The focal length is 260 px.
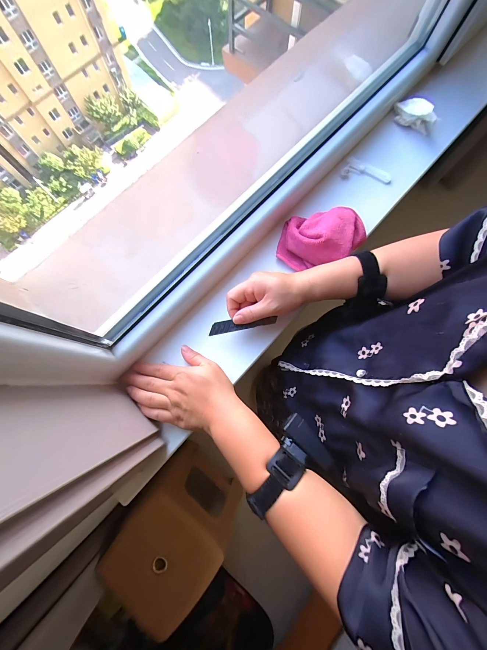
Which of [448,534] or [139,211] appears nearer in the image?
[448,534]

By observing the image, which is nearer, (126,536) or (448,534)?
(448,534)

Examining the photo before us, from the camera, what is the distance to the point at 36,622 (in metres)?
0.495

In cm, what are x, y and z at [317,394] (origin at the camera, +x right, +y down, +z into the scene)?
(10.1, 9.5, 35.3)

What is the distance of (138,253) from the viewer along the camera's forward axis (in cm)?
42.4

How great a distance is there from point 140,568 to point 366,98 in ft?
3.986

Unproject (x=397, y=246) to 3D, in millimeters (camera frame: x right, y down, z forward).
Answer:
(204, -104, 344)

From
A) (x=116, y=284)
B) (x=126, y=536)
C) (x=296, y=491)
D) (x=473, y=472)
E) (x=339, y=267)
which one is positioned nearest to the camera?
(x=473, y=472)

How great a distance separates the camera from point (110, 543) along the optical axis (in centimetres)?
72.0

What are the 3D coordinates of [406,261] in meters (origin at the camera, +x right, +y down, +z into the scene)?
(0.207, -0.080, 0.329)

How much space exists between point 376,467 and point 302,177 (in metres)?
0.410

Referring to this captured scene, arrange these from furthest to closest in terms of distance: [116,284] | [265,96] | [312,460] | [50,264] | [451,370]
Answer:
1. [265,96]
2. [50,264]
3. [116,284]
4. [312,460]
5. [451,370]

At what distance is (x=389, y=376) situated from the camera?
0.843 feet

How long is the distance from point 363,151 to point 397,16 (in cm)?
58.9

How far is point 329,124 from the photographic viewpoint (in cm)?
42.2

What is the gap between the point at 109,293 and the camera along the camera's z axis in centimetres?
41.4

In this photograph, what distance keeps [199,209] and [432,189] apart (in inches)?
67.33

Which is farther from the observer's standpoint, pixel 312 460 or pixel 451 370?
pixel 312 460

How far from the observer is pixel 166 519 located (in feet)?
2.512

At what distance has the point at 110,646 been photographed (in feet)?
3.104

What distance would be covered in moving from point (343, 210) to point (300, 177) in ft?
0.285

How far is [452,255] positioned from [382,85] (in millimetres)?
358

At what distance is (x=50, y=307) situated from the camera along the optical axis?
0.424 meters
